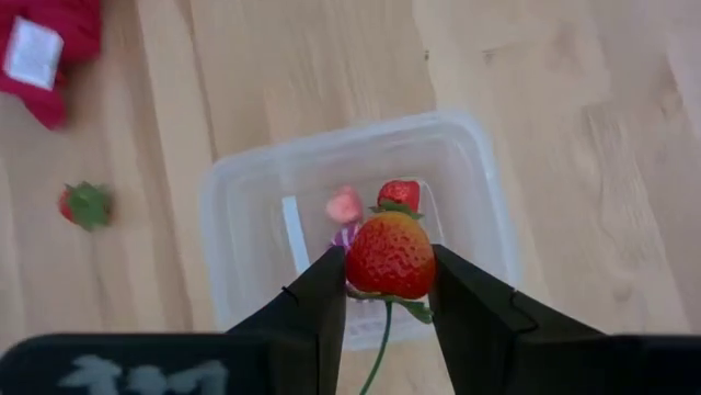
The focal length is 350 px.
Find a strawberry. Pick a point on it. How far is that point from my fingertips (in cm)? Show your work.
Where the fingertips would meet: pixel (386, 259), depth ≈ 10.9 cm
Strawberry: pixel (85, 199), depth ≈ 27.5 cm
Forward = object depth - fingertip depth = 27.5 - 10.9 = 16.6 cm
Right of the fingertips ≈ -22.0 cm
Down from the fingertips ≈ -1.9 cm
Total distance = sqrt(forward^2 + right^2 + down^2) = sqrt(16.6^2 + (-22.0)^2 + (-1.9)^2) = 27.6 cm
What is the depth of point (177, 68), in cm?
30.6
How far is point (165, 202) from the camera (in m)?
0.296
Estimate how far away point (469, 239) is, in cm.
28.0
